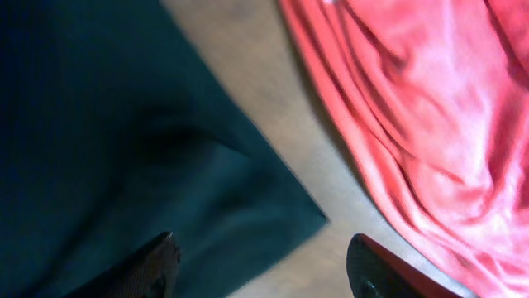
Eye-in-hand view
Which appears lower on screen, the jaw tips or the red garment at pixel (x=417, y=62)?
In the camera image, the jaw tips appear lower than the red garment at pixel (x=417, y=62).
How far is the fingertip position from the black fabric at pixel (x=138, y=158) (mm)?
About 133 mm straight-line.
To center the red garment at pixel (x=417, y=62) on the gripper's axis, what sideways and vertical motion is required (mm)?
Move 88 mm right and 53 mm up.
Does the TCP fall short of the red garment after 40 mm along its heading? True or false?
True.
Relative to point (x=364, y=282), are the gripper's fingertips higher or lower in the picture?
In the picture, the gripper's fingertips appear higher than point (x=364, y=282).
